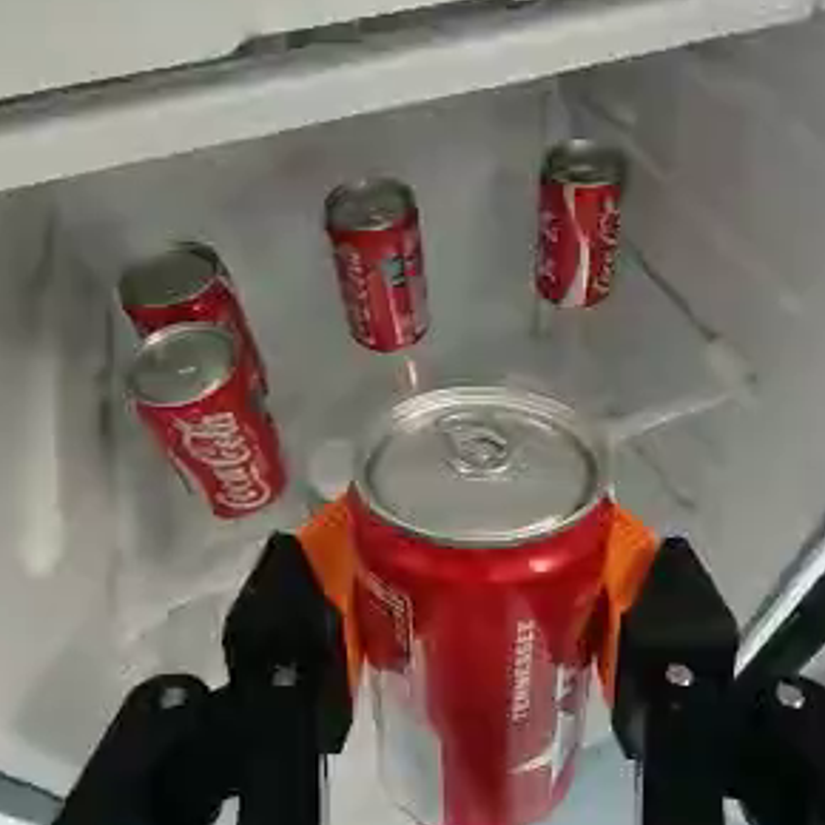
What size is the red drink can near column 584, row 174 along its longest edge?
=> Around 11.3 cm long.
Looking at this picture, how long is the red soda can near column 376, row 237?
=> Around 10.9 cm long.
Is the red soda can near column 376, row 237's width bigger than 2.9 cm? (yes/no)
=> Yes
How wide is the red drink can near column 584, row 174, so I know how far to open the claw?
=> It measures about 5.2 cm.
